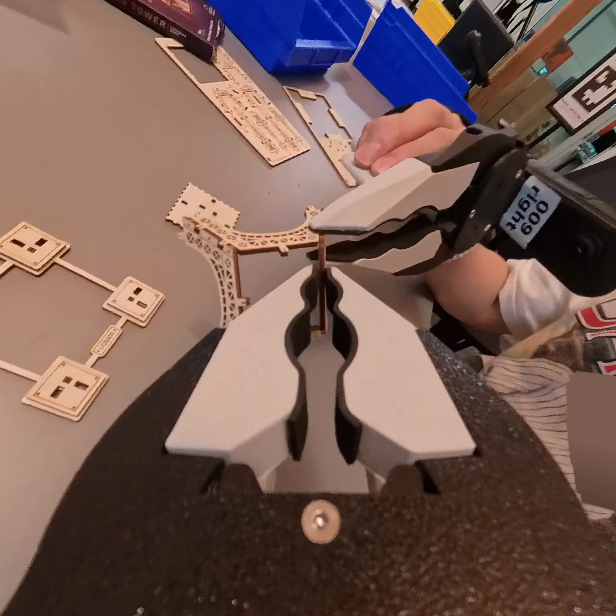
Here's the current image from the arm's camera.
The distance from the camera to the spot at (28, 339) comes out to 0.171 m.
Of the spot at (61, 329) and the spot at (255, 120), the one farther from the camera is the spot at (255, 120).
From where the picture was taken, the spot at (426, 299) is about 0.399 m away.
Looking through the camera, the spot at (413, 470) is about 0.060 m away.
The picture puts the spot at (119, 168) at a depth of 0.241 m.
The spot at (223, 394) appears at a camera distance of 0.077 m.
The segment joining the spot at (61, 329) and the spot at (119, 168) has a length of 0.130 m.
